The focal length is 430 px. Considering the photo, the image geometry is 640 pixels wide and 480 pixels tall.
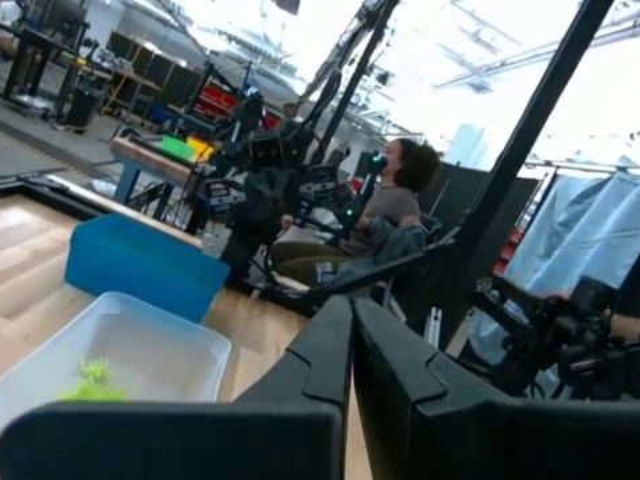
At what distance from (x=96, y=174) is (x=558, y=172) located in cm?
402.2

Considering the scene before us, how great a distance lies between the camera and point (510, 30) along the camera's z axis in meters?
4.036

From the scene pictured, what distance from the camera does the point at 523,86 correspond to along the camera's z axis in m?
4.449

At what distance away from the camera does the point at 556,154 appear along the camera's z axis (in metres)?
3.707

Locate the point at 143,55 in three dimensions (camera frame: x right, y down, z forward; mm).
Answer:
(-1988, -2073, 4811)

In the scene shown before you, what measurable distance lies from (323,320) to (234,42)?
5103 mm

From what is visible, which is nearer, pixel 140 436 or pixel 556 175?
pixel 140 436

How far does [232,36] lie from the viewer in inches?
181.51

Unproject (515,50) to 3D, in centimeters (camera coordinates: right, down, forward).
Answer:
(193.1, -188.1, 428.5)

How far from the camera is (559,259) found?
2611mm

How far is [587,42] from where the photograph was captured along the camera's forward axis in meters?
0.713

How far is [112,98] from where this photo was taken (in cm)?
492.6

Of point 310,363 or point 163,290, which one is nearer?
point 310,363

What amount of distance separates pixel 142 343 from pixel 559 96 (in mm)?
742

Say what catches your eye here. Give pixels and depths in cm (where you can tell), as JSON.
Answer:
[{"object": "person", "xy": [399, 187]}, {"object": "clear bin", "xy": [164, 324]}, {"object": "teal bin", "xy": [139, 267], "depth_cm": 50.2}]

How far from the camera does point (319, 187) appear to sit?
61.6 cm

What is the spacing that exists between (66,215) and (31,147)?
4.153m

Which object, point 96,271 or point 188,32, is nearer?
point 96,271
